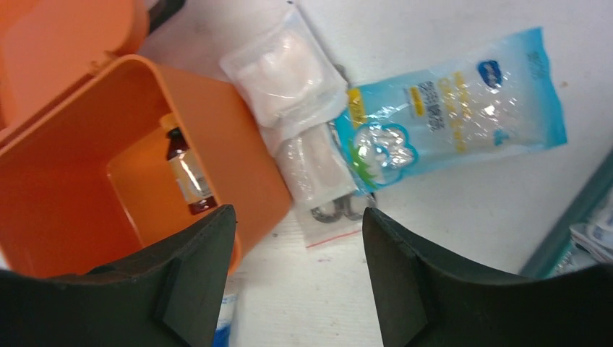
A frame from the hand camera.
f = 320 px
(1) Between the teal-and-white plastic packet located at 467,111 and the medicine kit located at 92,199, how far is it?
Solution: Approx. 15.1 inches.
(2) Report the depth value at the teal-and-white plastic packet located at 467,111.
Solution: Approx. 9.6 inches.
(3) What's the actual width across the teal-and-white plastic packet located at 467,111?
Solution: Approx. 3.2 inches.
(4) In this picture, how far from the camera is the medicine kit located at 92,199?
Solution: Approx. 13.6 inches.
